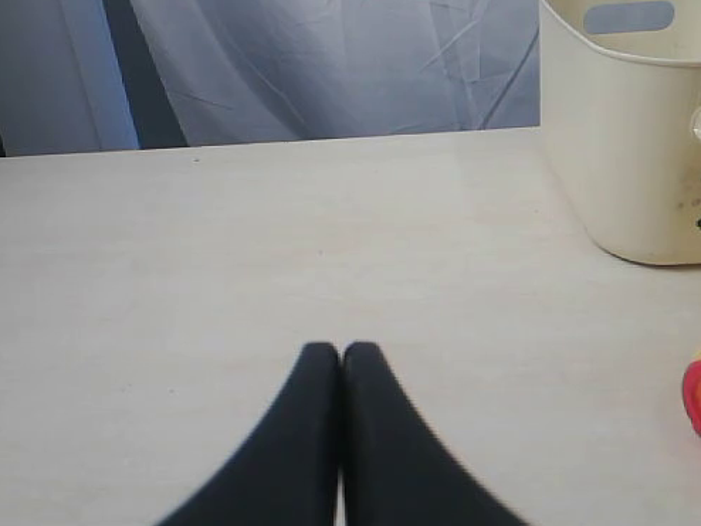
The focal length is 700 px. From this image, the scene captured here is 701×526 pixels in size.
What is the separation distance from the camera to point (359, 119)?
0.861 metres

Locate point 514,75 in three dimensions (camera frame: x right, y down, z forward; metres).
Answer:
(0.188, -0.215, 0.793)

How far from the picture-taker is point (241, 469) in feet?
0.260

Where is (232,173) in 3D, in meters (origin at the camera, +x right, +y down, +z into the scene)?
(-0.109, -0.082, 0.637)

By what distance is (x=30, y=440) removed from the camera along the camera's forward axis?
1.254 feet

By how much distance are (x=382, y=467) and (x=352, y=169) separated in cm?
55.6

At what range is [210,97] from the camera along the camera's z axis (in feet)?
3.082

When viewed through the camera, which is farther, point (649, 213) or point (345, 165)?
point (345, 165)

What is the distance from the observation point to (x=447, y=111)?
82.9 centimetres

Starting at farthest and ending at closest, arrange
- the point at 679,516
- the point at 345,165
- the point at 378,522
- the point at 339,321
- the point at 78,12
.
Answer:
the point at 78,12
the point at 345,165
the point at 339,321
the point at 679,516
the point at 378,522

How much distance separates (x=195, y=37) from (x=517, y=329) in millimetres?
647

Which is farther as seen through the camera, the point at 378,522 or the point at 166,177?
the point at 166,177

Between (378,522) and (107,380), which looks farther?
(107,380)

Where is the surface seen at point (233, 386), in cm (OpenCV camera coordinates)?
(-6.7, 7.0, 40.4)

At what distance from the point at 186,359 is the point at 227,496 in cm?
36.5

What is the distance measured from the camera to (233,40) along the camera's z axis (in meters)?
0.875

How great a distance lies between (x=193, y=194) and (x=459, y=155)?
241 millimetres

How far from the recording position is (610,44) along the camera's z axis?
605mm

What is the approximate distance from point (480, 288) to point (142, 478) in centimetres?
23.5

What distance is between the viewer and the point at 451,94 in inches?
32.13

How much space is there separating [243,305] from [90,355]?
9.9 cm

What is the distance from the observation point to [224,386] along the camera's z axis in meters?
0.404

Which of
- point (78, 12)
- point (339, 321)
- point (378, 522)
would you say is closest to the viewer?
point (378, 522)
